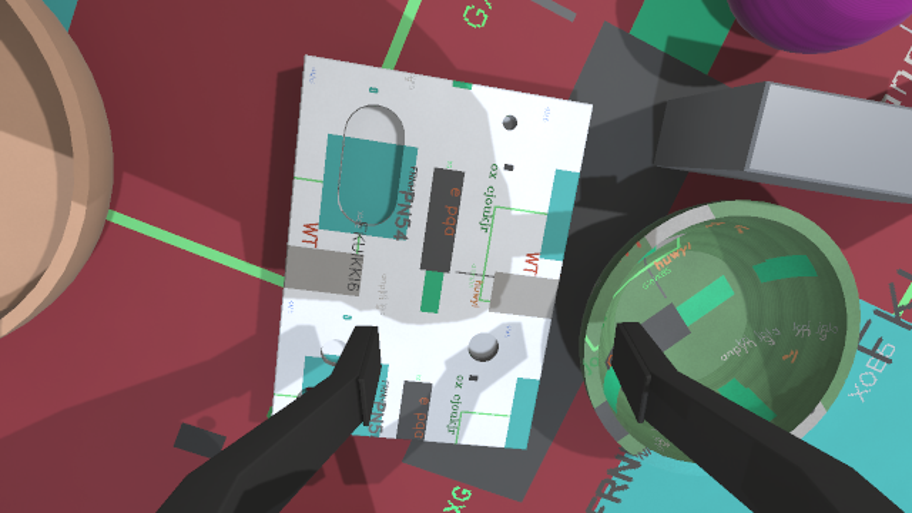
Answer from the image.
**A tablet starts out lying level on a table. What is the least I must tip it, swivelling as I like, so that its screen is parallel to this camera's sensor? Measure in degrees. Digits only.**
13

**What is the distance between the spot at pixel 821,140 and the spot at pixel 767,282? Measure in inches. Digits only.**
2.8

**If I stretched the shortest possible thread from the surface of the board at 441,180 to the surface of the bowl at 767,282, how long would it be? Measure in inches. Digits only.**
0.4

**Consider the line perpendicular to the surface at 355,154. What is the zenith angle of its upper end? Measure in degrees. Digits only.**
0

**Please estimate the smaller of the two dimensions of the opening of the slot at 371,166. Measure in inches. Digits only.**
0.7

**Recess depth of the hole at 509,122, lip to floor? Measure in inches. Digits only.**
0.3

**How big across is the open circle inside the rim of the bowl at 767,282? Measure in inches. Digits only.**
3.4

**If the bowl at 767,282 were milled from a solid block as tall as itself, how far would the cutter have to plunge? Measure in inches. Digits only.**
1.1

